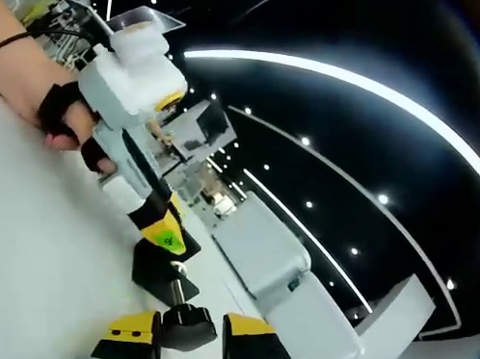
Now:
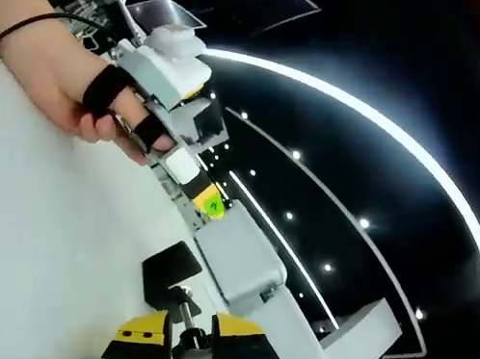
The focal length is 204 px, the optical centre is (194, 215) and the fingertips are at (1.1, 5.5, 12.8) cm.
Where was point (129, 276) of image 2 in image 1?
[121, 268]
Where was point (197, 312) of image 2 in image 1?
[194, 292]
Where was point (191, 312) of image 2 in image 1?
[184, 289]
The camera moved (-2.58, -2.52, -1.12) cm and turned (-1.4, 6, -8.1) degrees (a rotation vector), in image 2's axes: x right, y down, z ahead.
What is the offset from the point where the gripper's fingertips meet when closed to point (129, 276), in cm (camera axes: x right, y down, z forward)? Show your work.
Same point in image 1: (121, 268)
Lens distortion: small
Corrected for the turn = (121, 268) rotated by (1.4, -6, 8.1) degrees = (90, 252)
Shift in x = 90 - 129 = -39 px
Pixels from centre = 90 - 194 = -104 px
Depth = (focal length * move right - pixels from centre * move ahead) / shift = (204 * (-2.58) - (-104) * (-1.12)) / (-39) = (-526.32 - 116.48) / (-39) = -642.8 / (-39) = 16.5 cm
Right of the camera ≈ -5.6 cm
Down from the camera ≈ 5.3 cm
Offset = (right, down, depth) - fingertips = (-5.6, 5.3, 16.5) - (1.1, 5.5, 12.8) = (-6.7, -0.2, 3.7) cm
Between the fingers? no
